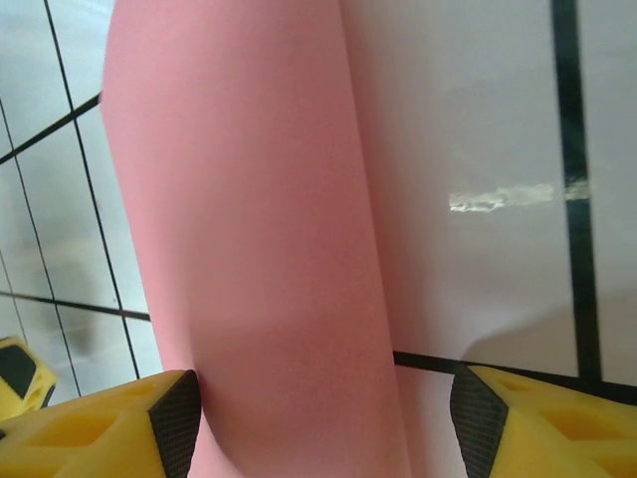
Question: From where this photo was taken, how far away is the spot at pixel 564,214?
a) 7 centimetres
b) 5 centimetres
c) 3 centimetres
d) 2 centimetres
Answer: a) 7 centimetres

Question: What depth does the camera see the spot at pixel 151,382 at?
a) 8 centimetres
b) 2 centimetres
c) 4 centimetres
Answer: a) 8 centimetres

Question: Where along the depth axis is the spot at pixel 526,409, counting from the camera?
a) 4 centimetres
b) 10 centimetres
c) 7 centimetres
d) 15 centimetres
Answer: c) 7 centimetres

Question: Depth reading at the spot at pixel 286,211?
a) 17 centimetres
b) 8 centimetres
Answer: b) 8 centimetres

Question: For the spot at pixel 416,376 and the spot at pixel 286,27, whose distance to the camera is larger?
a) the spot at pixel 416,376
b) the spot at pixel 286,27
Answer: a) the spot at pixel 416,376

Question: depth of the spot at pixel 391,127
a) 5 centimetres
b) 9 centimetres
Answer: b) 9 centimetres

